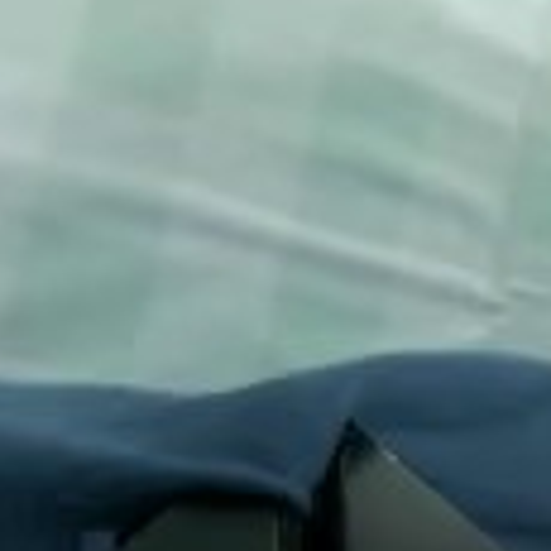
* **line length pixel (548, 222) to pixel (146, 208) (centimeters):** 14.8
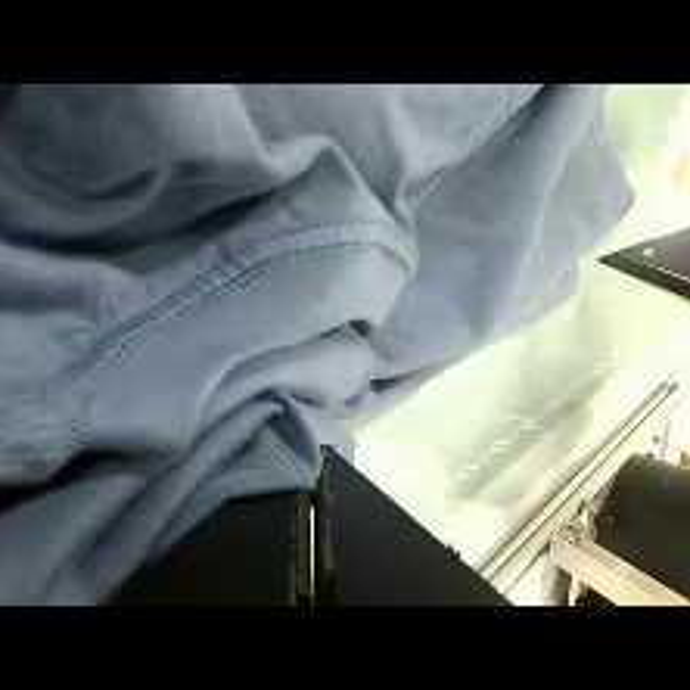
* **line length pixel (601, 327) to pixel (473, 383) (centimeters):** 16.7
